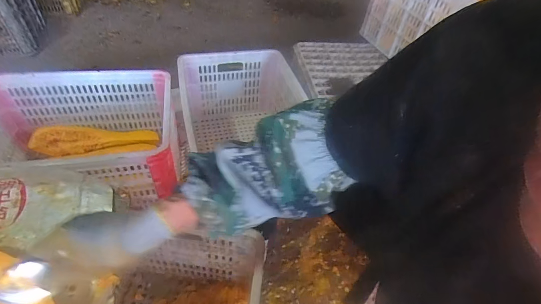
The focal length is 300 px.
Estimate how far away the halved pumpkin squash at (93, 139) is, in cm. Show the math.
Edge pixels: (28, 141), (159, 141)
Physical span ≈ 43.3 cm
Apparent span = 159 − 28 = 131 px
Depth = focal length × physical span / apparent span = 300 × 43.3 / 131 = 99.2 cm
